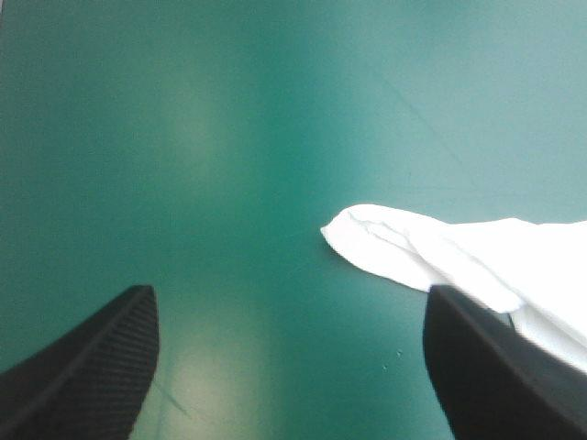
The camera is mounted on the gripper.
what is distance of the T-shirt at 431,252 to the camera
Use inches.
12.6 inches
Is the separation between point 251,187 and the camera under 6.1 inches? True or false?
false
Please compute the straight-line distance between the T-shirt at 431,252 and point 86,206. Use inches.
11.2 inches
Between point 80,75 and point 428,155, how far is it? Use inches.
12.6 inches
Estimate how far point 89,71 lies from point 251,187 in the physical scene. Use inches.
7.8 inches
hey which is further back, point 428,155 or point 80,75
point 80,75
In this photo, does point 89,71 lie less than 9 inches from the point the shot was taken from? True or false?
false
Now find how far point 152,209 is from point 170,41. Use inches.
6.1 inches
